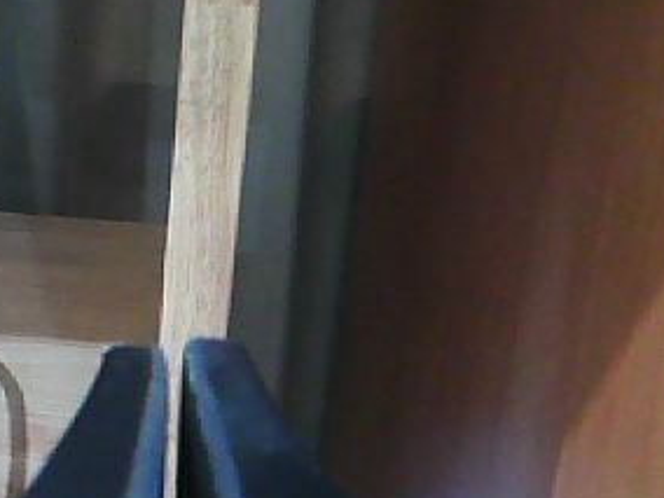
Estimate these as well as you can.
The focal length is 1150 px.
Prompt: Which is the far one, the surface at (270,185) or the surface at (85,249)?
Response: The surface at (270,185).

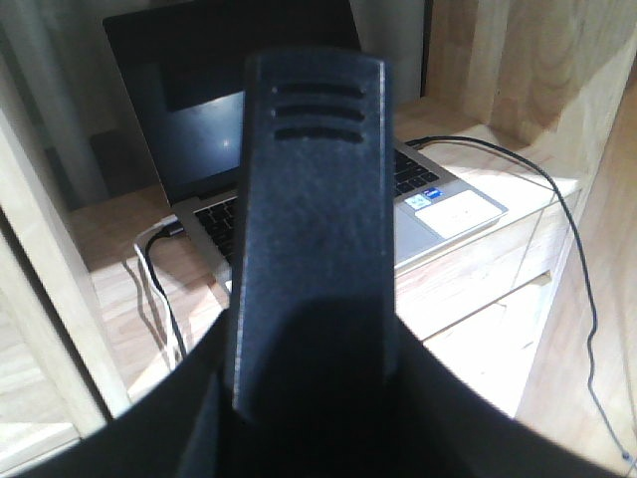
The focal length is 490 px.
Prompt: Which is the far one, the surface at (220,372) or the surface at (257,27)?
Response: The surface at (257,27).

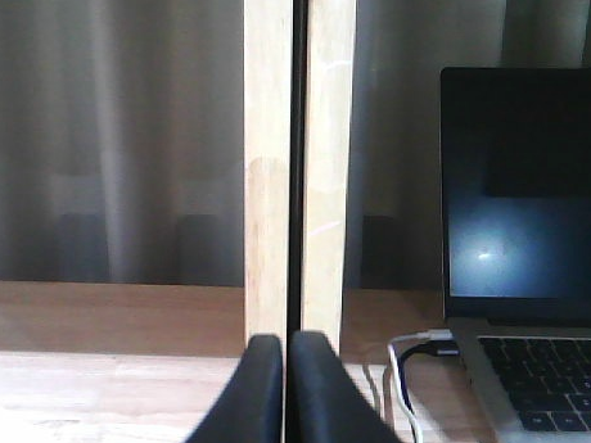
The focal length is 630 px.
Prompt: Which is the far one, the surface at (401,257) or the surface at (58,380)?
Response: The surface at (401,257).

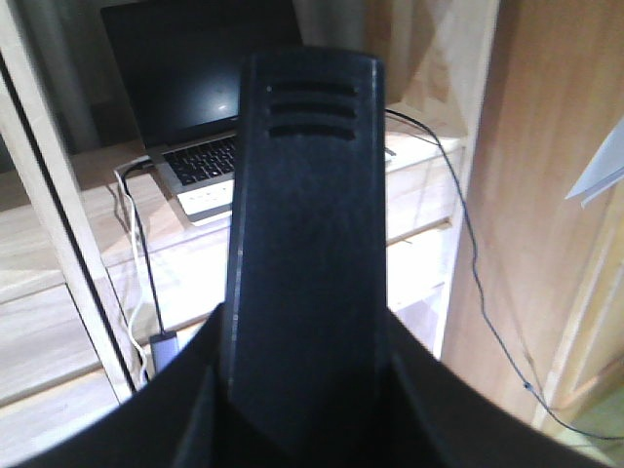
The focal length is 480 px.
Prompt: Which is the far one, the surface at (273,177) or the surface at (447,218)?
Response: The surface at (447,218).

